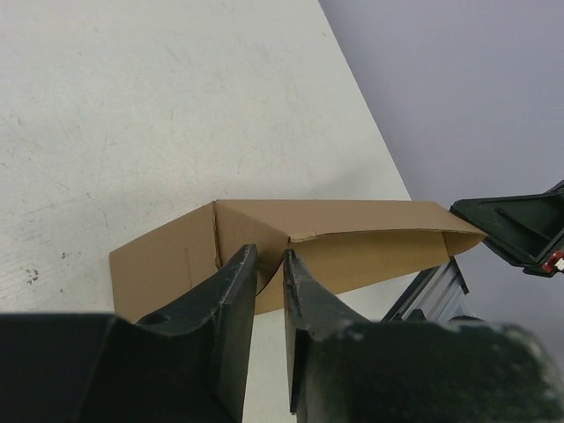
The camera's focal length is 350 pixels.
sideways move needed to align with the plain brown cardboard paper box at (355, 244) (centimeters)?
6.6 centimeters to the right
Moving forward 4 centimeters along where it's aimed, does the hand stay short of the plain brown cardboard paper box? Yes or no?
yes
